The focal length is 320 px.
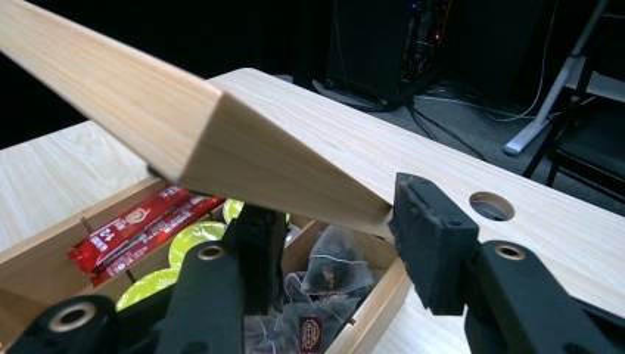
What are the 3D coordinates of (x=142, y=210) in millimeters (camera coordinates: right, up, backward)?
(-134, -27, -252)

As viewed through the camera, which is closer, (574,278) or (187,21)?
(574,278)

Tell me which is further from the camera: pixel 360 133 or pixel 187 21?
pixel 187 21

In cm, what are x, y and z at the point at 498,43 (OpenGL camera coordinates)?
(92.5, 65.9, -157.3)

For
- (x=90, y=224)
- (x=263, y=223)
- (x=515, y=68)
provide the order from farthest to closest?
(x=515, y=68) > (x=90, y=224) > (x=263, y=223)

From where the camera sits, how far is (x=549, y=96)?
5.439 ft

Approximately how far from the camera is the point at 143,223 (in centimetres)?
24.6

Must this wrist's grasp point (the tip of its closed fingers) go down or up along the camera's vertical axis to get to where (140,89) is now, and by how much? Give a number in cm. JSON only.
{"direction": "up", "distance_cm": 1.9}

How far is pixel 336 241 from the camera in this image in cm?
23.6

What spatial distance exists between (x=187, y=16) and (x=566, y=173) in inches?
58.18

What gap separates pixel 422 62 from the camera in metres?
1.909

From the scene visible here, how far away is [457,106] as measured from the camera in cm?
196.1

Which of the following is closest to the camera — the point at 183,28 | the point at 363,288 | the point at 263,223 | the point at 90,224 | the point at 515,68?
the point at 263,223

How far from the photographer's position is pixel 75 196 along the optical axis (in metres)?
0.376

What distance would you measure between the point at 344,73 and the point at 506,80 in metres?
0.818

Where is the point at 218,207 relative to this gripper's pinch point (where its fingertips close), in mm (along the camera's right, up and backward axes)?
(-85, -18, -150)

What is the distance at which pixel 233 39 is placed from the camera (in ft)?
5.045

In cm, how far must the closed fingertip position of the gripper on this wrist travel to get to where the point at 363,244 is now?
15.1

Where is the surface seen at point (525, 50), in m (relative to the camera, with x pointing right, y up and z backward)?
(0.973, 0.573, -1.448)

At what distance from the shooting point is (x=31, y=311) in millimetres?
244

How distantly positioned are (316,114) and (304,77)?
4.217ft

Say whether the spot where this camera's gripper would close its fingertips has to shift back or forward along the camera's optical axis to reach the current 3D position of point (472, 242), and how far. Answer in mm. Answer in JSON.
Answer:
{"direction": "back", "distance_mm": 43}

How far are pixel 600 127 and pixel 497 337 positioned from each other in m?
1.220

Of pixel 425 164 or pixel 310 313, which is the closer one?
pixel 310 313

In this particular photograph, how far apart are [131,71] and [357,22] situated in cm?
173.6

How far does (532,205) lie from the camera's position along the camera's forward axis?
38.3cm

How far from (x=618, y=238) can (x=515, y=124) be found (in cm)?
171.7
